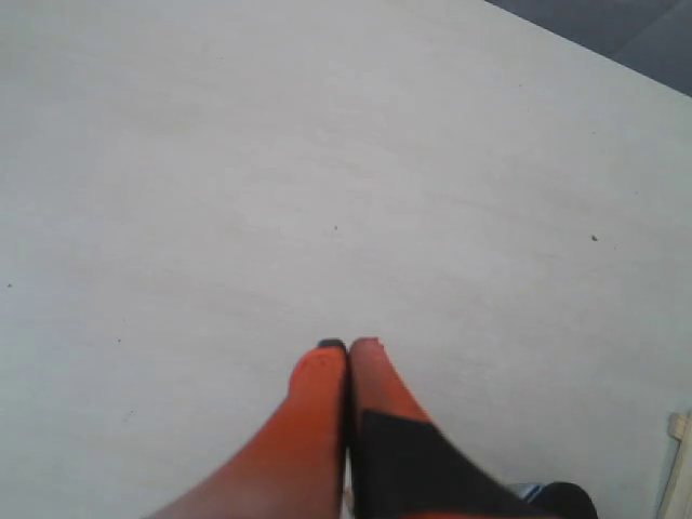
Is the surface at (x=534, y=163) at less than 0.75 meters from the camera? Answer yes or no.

yes

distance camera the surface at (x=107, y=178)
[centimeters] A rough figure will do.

33 centimeters

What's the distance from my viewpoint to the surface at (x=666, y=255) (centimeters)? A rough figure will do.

46 centimeters

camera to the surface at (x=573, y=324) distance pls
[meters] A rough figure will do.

0.41 meters

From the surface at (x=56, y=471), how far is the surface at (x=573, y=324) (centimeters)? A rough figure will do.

35 centimeters

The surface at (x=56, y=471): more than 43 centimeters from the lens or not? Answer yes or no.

no

